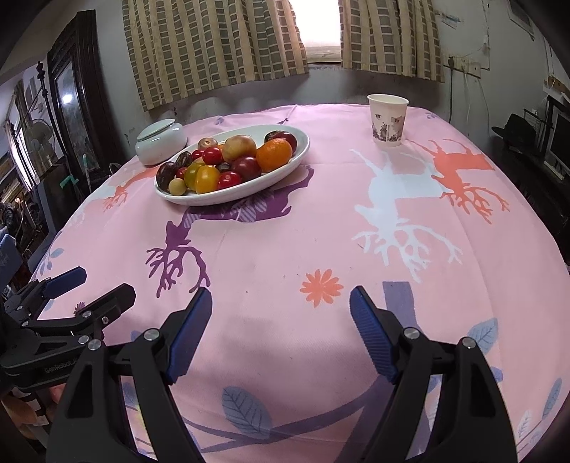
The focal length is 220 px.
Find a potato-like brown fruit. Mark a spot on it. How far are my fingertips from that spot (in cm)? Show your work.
Where the fingertips would meet: pixel (284, 293), depth ≈ 12.9 cm
Potato-like brown fruit: pixel (239, 147), depth ≈ 25.7 cm
Ahead = object depth - fingertip depth = 25.7 - 12.9 = 12.8 cm
Right of the fingertips ≈ -5.4 cm
Down from the fingertips ≈ -14.3 cm
Straight-line distance = √(ahead² + right² + down²) = √(12.8² + (-5.4)² + (-14.3)²) = 19.9 cm
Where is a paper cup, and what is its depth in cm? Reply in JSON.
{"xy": [387, 119], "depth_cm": 29.1}
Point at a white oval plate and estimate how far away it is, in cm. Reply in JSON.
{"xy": [281, 171], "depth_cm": 24.7}
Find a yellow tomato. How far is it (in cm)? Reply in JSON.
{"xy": [207, 179], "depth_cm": 25.1}
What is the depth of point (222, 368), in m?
0.131
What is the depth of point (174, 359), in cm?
6.2
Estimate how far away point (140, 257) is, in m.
0.226
